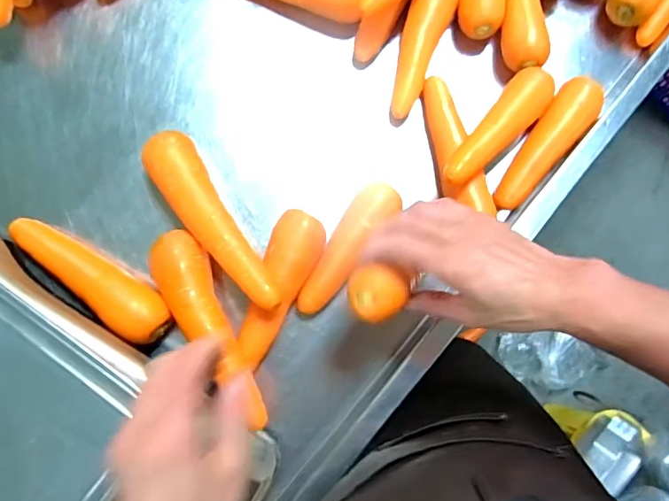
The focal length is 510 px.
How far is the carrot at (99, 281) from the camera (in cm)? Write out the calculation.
Endpoints: (23, 218), (157, 338)
Real span ≈ 16.2 cm
Apparent span = √((157 − 23)² + (338 − 218)²) = 180 px
Distance from the camera = focal length × real span / apparent span = 510 × 16.2 / 180 = 45.9 cm
